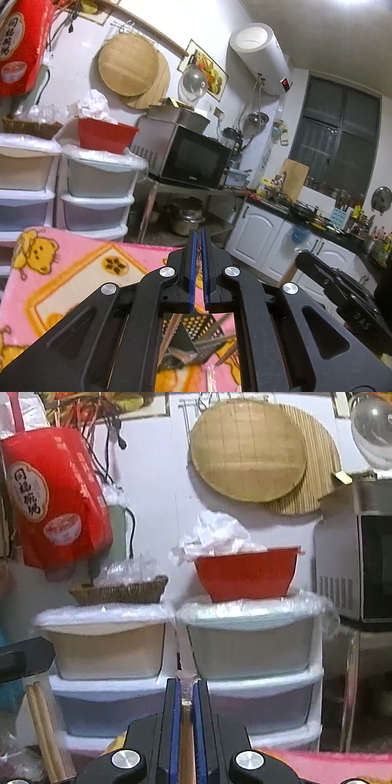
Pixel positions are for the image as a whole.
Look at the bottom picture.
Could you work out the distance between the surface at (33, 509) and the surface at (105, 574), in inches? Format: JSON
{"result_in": 10.6}
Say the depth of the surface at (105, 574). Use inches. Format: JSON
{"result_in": 34.1}
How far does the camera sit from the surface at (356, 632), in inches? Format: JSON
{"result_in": 28.6}
